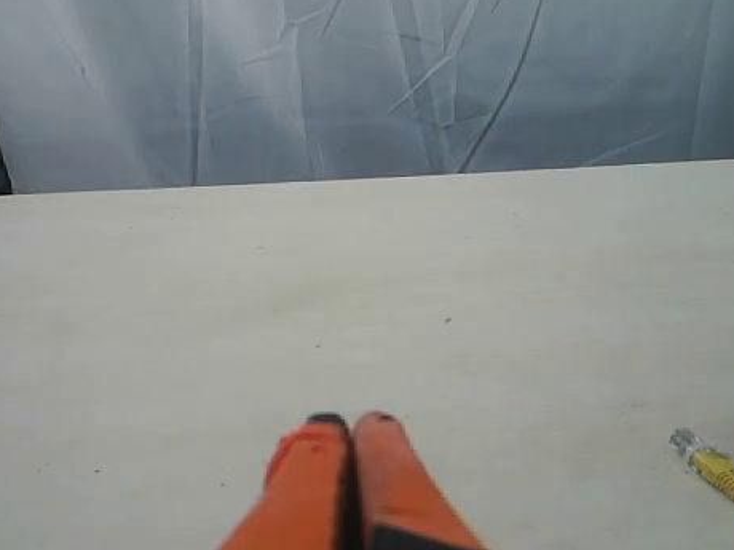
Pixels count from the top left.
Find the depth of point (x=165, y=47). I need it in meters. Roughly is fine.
0.77 meters.
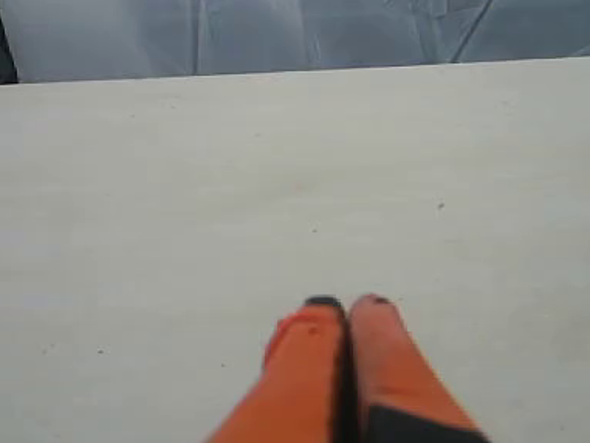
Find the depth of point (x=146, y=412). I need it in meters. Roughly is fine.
0.38 meters.
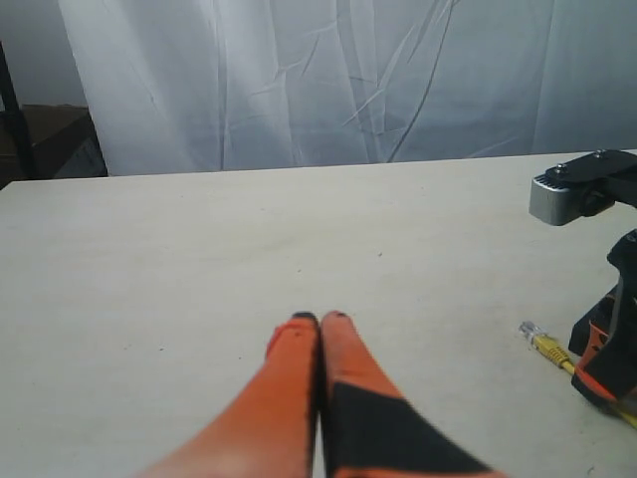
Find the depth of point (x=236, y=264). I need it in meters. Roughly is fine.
0.50 meters.
